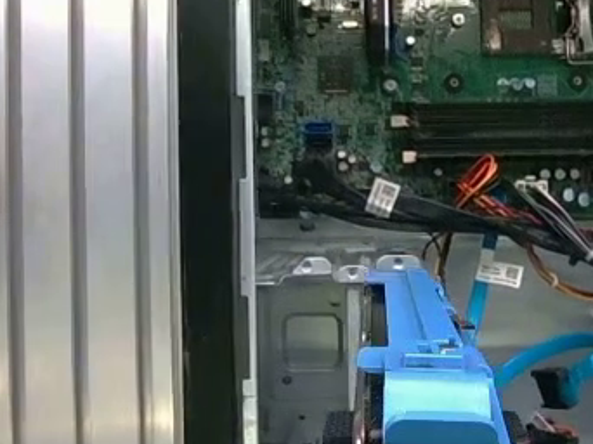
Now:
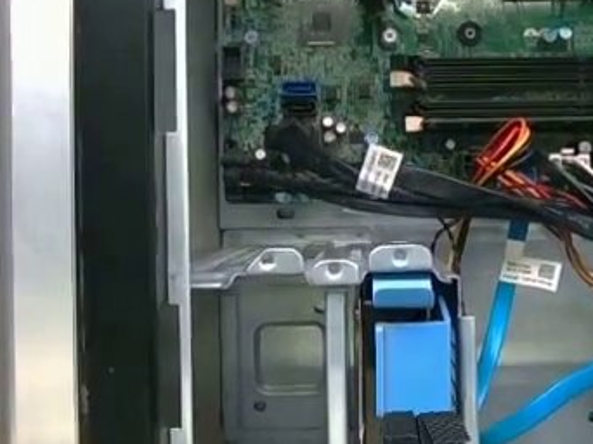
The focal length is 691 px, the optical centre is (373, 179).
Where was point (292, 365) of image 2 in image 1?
[313, 347]
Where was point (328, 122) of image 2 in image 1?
[342, 154]
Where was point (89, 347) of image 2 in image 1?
[189, 325]
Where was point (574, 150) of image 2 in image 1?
[536, 176]
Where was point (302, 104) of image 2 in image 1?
[321, 140]
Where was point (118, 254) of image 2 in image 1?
[209, 262]
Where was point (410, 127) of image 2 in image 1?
[406, 159]
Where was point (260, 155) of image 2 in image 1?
[288, 180]
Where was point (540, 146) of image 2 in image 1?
[508, 174]
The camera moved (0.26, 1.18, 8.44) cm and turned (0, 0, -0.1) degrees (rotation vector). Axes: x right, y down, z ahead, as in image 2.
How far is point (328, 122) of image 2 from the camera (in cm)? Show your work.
In image 1: (342, 154)
Lens distortion: small
With the camera's turn undone = (342, 154) rotated by (0, 0, 0.1) degrees = (342, 154)
Disparity in y = 154 - 122 = 32 px
Pixels from centre = 154 - 179 = -25 px
Depth = (focal length · move down - pixels from centre · move ahead) / disparity = (691 · 1.18 - (-25) · 8.44) / 32 = (815.38 - (-211)) / 32 = 1026.38 / 32 = 32.1 cm
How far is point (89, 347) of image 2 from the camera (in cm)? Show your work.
In image 1: (189, 325)
Lens distortion: small
With the camera's turn undone = (189, 325) rotated by (0, 0, 0.1) degrees = (189, 325)
Disparity in x = 189 - 89 = 100 px
Pixels from centre = 189 - 373 = -184 px
Depth = (focal length · move right - pixels from centre · move ahead) / disparity = (691 · 0.26 - (-184) · 8.44) / 100 = (179.66 - (-1552.96)) / 100 = 1732.62 / 100 = 17.3 cm
